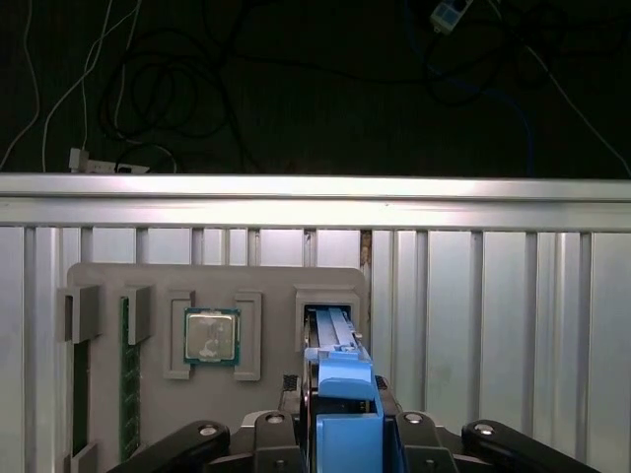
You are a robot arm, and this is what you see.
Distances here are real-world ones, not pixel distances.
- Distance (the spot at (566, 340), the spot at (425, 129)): 924 millimetres
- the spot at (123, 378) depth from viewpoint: 244 millimetres
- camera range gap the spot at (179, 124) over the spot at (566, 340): 821 millimetres
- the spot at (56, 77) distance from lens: 1104 millimetres
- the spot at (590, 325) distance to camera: 281 millimetres
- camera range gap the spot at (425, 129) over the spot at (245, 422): 992 millimetres
